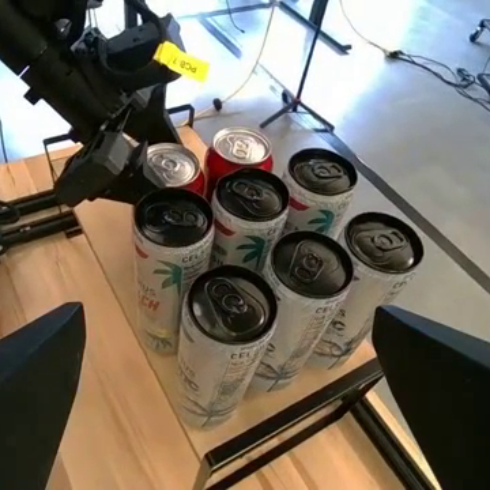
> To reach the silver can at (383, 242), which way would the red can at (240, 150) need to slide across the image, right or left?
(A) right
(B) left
A
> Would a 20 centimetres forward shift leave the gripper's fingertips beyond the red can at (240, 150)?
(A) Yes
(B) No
B
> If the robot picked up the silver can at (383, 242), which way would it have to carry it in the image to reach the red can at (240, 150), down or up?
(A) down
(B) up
B
